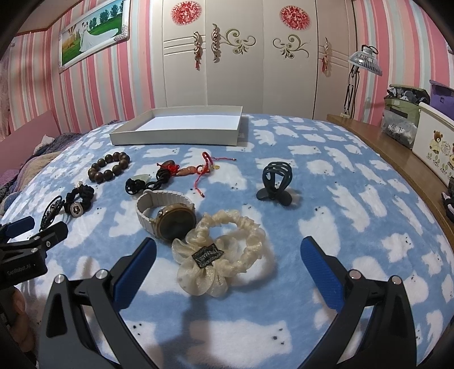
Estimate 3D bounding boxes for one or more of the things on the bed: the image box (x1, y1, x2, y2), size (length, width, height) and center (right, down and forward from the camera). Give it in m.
cream scrunchie: [172, 210, 266, 297]; [0.085, 0.063, 0.034]; [-0.007, 0.058, 0.144] m

